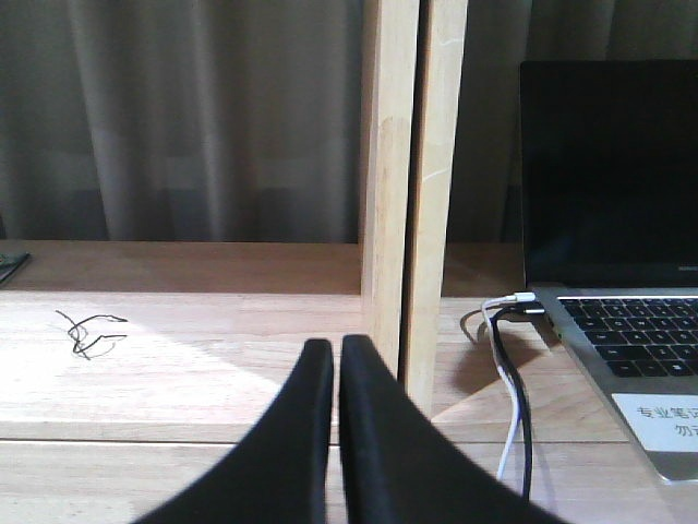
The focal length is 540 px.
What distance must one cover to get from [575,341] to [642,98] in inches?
10.19

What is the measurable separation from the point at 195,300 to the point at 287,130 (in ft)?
0.869

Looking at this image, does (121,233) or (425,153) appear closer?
(425,153)

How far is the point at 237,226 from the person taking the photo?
65.9 cm

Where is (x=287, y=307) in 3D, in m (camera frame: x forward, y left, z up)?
(0.476, 0.043, -0.059)

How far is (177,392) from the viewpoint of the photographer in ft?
1.210

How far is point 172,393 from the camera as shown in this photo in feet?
1.205

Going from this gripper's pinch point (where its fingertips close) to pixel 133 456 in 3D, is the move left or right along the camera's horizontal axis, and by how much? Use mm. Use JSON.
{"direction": "left", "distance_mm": 127}

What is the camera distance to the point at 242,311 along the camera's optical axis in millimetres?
469

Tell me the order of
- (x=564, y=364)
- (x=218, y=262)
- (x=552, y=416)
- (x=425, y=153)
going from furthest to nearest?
(x=218, y=262) → (x=564, y=364) → (x=552, y=416) → (x=425, y=153)

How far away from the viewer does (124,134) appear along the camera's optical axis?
65.1cm

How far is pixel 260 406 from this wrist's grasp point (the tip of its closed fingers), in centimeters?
25.5

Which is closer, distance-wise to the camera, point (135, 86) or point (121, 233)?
point (135, 86)

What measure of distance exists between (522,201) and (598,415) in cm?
22.0

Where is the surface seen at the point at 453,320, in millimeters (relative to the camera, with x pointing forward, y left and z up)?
(476, -103, -71)

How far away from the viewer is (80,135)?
657 mm

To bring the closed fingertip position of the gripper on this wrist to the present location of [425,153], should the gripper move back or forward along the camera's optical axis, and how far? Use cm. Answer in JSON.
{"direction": "forward", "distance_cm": 17.2}

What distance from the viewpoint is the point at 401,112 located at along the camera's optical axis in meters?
0.281

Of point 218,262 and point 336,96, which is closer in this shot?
point 218,262

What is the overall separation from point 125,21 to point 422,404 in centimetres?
51.7

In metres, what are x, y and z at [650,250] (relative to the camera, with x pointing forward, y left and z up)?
(0.516, -0.297, -0.010)

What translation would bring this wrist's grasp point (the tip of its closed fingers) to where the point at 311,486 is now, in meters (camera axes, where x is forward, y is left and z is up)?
(-0.055, 0.003, 0.000)

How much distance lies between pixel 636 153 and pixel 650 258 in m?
0.100

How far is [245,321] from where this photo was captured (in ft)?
1.487

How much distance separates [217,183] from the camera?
0.662 metres

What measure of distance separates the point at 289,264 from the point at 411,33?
1.104ft

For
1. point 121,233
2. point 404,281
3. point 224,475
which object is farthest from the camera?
point 121,233
